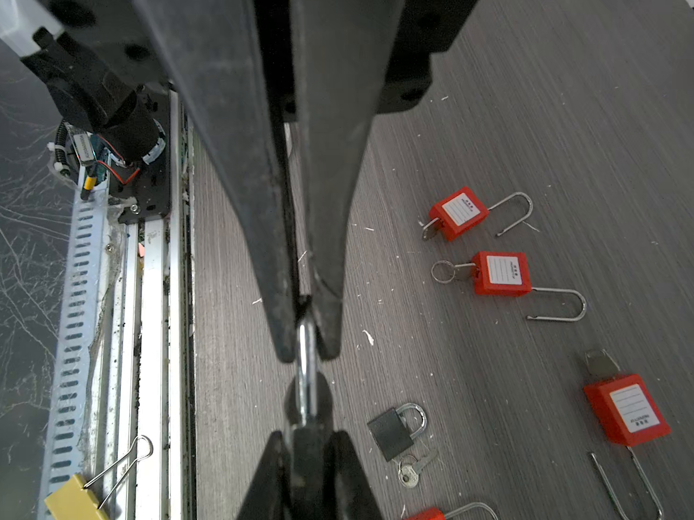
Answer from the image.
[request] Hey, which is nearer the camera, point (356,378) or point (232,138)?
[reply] point (232,138)
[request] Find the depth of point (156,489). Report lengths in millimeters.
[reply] 257 mm
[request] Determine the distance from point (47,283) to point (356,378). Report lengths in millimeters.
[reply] 348 mm
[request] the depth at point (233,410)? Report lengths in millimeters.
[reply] 286 mm
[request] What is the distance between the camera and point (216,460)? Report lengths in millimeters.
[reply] 270 mm
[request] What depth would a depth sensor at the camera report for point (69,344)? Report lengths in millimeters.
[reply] 289 mm
